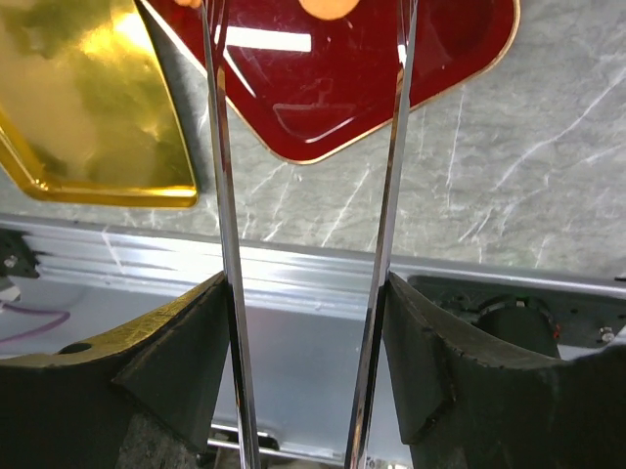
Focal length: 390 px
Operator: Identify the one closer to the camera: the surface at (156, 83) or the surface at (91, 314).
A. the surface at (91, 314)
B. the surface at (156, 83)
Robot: B
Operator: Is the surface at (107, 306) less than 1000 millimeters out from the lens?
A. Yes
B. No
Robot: A
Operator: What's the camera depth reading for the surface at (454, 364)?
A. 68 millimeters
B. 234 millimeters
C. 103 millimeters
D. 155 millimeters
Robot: A
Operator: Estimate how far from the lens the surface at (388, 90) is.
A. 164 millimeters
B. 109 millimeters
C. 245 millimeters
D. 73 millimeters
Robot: C
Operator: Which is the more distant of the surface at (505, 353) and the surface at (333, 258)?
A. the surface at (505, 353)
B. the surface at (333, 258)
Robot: B
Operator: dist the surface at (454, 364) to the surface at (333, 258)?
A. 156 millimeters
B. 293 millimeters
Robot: B
